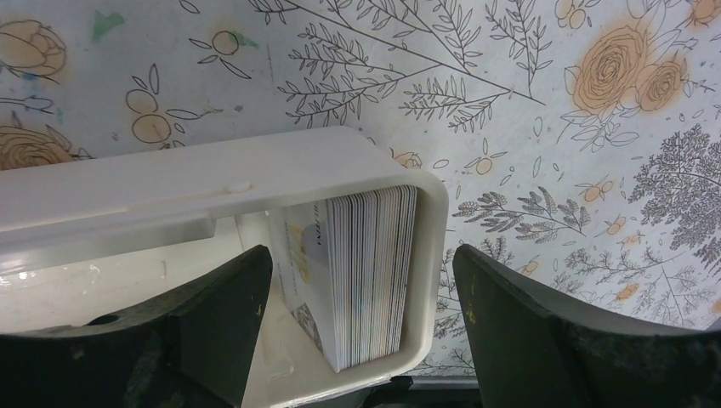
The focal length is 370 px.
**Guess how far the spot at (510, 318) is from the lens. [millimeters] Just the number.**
92

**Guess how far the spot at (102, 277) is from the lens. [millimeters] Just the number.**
158

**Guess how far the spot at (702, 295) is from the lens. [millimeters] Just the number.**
358

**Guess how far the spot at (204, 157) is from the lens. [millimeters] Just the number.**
127

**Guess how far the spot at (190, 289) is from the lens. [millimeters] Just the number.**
97

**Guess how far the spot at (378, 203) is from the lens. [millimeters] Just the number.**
113

